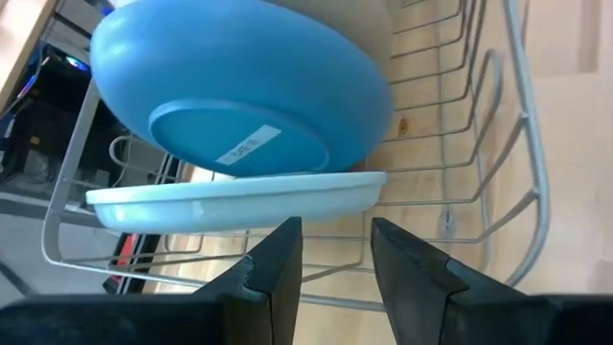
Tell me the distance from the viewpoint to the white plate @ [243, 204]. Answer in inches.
Around 5.1 in.
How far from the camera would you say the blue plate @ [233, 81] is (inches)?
Approximately 5.8 in.
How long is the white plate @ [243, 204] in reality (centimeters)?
Around 13.4 cm, longest side.
